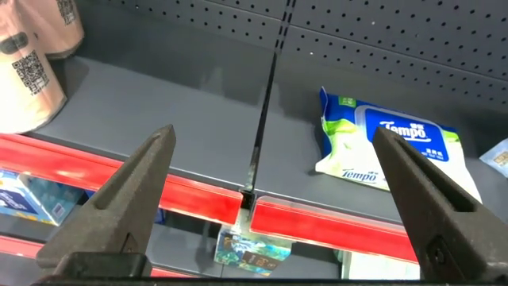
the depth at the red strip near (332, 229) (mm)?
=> About 283 millimeters from the camera.
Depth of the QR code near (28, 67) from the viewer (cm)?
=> 23.6 centimeters.
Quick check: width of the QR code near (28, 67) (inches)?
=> Looks like 0.9 inches.
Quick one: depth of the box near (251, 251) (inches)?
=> That's 19.9 inches.
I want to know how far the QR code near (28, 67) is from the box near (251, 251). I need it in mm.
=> About 440 millimeters, straight-line.
